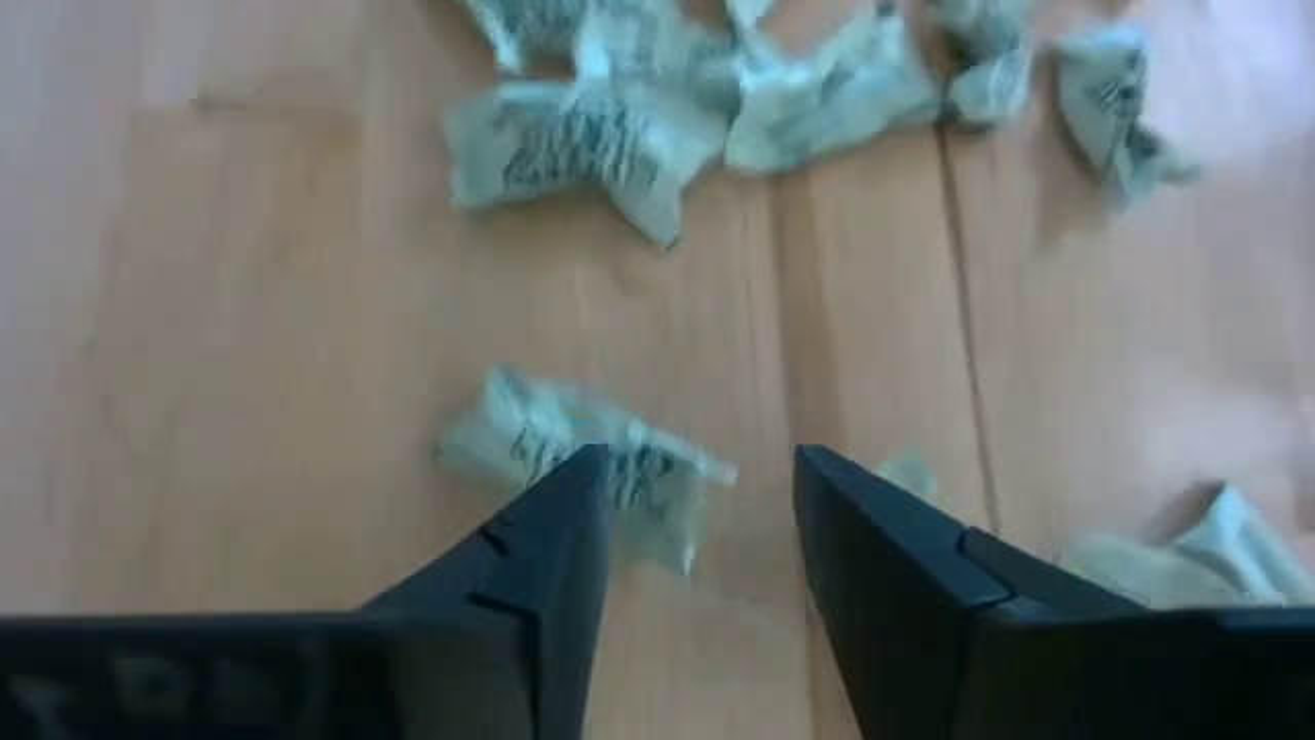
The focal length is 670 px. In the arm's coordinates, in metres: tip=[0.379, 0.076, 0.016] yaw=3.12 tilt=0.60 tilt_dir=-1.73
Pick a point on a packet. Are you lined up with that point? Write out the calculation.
Packet: pixel (545, 136)
Spot straight below the gripper: (696, 491)
Offset right in the picture ≈ -0.031 m
Offset up in the picture ≈ 0.067 m
Picture right, in the arm's axes = (cos(yaw), sin(yaw)) = (cos(3.12), sin(3.12)) = (-1.000, 0.022)
Picture up, in the arm's axes = (-sin(yaw), cos(yaw)) = (-0.022, -1.000)
Move = offset right × picture right + offset up × picture up = -0.031 × (-1.000, 0.022) + 0.067 × (-0.022, -1.000) = (0.030, -0.068) m
Target = tip + move = (0.379, 0.076) + (0.030, -0.068) = (0.409, 0.008) m
Length of the move = √(0.030² + (-0.068)²) = 0.074 m
Lined up (within 0.02 m)? 0.074 ≥ 0.02, so no
